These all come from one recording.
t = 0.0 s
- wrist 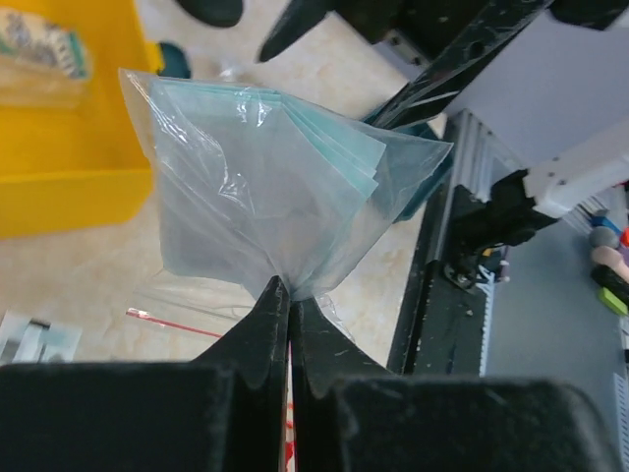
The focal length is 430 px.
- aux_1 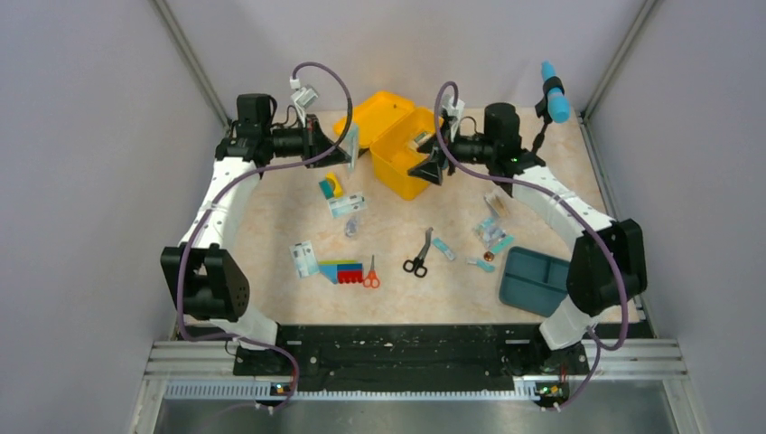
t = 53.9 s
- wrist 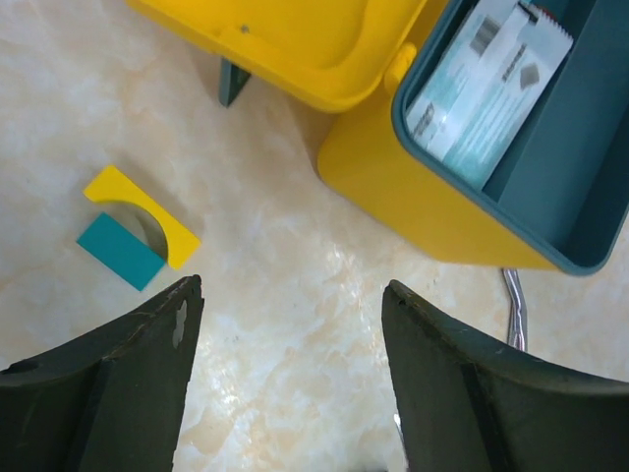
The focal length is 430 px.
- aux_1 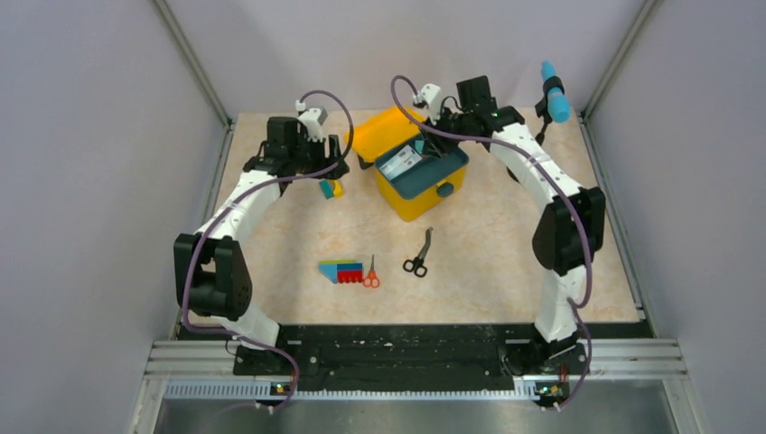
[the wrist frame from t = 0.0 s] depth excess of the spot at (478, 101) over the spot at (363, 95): 16.5cm.
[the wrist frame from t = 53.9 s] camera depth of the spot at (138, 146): 28.4cm.
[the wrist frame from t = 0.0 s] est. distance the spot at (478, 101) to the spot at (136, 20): 71.2cm.
